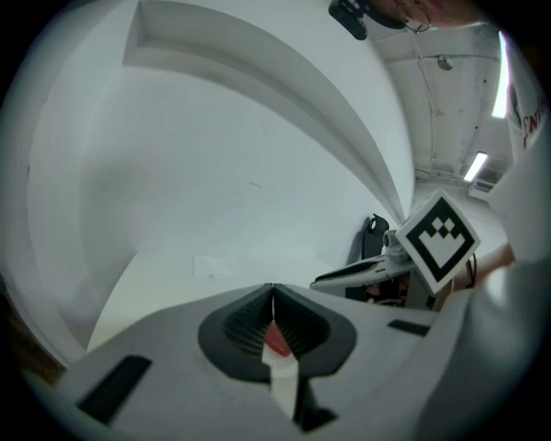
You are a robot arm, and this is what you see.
closer: the point at (374,160) or the point at (313,180):
The point at (313,180)
the point at (330,165) distance to camera:
61.3 centimeters
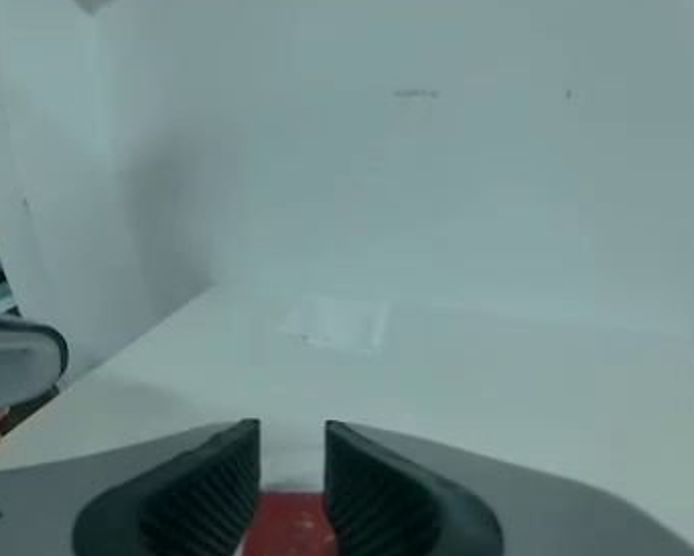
closer: the meat at (293,546) or the point at (193,390):
The meat at (293,546)
the point at (390,147) distance to camera:
35.0 centimeters
